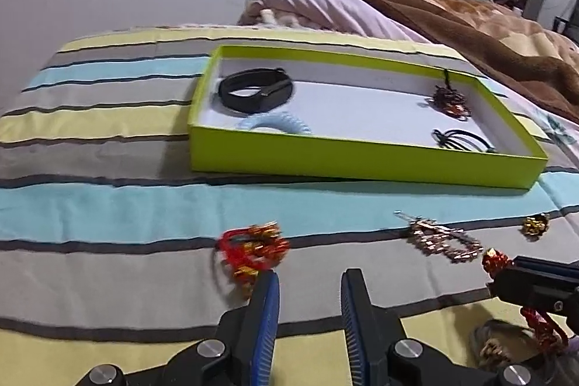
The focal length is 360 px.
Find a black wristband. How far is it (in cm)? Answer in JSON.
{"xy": [273, 84], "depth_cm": 29.0}
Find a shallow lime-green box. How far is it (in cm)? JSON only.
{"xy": [370, 117], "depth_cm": 31.3}
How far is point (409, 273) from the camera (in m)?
0.194
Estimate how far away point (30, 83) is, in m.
0.286
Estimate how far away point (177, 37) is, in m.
0.400
